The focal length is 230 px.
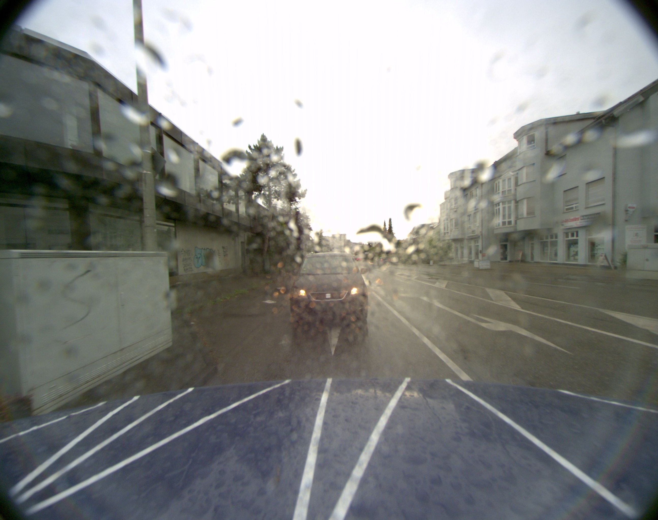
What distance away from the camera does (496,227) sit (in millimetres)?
24151

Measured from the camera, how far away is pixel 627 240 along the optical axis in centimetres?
1403

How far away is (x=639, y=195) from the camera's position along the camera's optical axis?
13811 millimetres

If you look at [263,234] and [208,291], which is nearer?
[208,291]

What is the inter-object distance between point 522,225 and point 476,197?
775 centimetres

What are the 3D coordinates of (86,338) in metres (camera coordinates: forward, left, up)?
(2.51, 2.64, -0.83)

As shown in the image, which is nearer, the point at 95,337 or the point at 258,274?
the point at 95,337

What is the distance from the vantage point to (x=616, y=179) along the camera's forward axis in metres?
14.1

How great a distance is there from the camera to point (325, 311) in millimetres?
4726

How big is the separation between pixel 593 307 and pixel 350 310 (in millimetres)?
7000

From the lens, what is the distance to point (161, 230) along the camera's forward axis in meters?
13.4

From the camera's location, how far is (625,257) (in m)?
10.9

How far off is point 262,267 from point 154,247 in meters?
9.45

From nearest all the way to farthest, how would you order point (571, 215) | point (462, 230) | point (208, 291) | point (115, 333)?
point (115, 333)
point (208, 291)
point (571, 215)
point (462, 230)

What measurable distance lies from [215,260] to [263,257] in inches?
239

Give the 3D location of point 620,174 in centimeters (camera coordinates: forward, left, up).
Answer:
(1396, -1752, 533)

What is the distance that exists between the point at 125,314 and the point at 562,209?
26531 millimetres

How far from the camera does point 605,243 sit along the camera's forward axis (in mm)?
14870

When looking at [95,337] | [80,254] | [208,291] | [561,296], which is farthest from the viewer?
[208,291]

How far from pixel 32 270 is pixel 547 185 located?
2764cm

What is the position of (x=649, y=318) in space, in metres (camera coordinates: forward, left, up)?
(5.26, -7.28, -1.28)

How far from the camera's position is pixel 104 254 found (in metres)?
9.37

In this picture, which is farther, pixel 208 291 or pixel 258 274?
pixel 258 274
